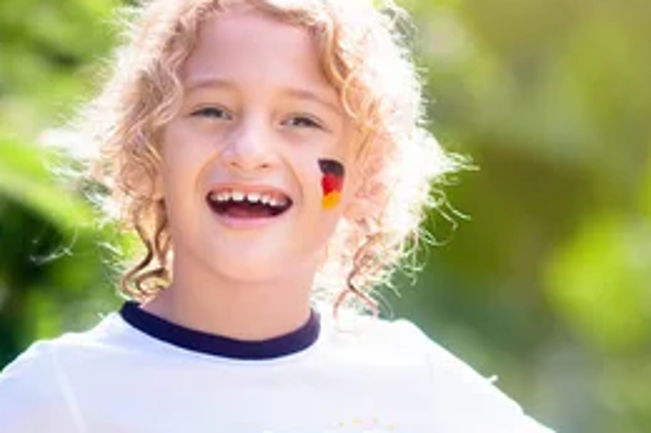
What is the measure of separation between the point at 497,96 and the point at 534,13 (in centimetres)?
125

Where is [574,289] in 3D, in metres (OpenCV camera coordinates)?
(1.64, 0.48, 13.10)

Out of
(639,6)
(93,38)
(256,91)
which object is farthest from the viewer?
(639,6)

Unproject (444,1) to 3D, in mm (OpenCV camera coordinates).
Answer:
(400, -722, 6716)

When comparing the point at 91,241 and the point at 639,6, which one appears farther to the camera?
the point at 639,6

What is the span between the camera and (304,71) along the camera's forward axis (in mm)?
2472

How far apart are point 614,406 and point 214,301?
326 inches

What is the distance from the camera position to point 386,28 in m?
2.68

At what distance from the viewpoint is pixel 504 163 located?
15.1 meters

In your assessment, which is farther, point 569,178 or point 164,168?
point 569,178

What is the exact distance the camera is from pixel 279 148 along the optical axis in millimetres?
2426

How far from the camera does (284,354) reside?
2.45 meters

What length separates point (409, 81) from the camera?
2692 millimetres

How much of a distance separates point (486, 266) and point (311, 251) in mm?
9858

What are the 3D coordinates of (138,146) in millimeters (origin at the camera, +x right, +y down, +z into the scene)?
(-239, -89, 2557)

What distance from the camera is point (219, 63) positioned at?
2444 millimetres

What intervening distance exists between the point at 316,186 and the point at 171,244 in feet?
0.83

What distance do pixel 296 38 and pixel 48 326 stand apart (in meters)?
2.08

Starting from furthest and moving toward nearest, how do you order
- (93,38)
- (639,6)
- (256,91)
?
(639,6)
(93,38)
(256,91)

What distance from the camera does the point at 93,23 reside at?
15.4 feet

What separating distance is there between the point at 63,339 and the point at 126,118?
351 millimetres

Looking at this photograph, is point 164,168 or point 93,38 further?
point 93,38

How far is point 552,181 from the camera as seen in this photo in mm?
15649
